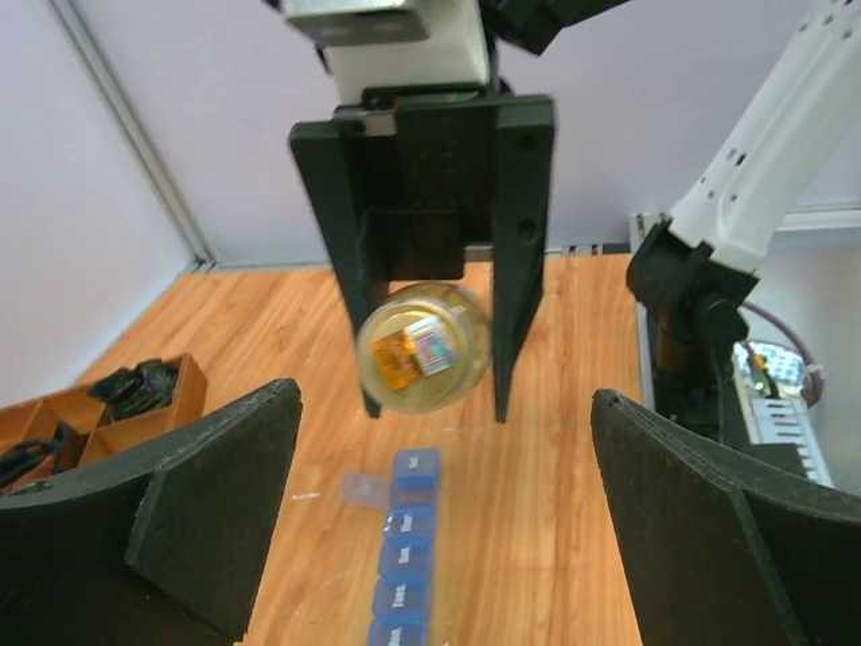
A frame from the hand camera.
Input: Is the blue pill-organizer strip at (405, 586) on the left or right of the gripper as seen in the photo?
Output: Left
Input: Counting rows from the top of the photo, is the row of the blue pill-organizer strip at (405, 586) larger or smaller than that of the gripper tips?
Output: Larger
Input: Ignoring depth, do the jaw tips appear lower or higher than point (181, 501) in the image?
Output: Higher
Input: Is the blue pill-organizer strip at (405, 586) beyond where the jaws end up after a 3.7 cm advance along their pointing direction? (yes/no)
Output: No
